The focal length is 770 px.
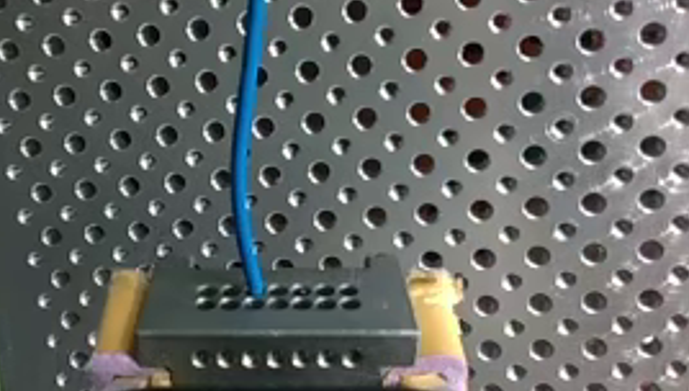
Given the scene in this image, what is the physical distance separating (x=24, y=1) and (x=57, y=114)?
0.151 ft

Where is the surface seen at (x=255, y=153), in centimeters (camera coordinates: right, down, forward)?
(-3.5, -1.7, 30.5)

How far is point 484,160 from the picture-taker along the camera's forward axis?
0.30 metres

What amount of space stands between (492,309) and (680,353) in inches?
2.84

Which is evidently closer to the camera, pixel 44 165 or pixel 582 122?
pixel 582 122

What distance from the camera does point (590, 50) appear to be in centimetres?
28.4

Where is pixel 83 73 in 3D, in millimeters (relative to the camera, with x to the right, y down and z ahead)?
(-104, -49, 302)

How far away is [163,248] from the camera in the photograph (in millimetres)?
323

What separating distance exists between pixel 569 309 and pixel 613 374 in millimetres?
33

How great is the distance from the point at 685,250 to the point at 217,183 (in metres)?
0.18

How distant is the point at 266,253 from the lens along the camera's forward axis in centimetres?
31.9

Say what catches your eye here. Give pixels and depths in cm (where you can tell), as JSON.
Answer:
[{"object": "dark connector", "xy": [276, 333]}, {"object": "table", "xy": [572, 114], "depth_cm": 29.0}]

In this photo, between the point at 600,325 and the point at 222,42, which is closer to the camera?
the point at 222,42

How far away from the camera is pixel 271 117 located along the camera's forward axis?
11.79 inches

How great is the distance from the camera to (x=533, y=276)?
1.022ft

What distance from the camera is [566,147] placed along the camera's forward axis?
0.965 feet

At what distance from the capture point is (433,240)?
1.017 feet

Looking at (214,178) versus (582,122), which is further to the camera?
(214,178)
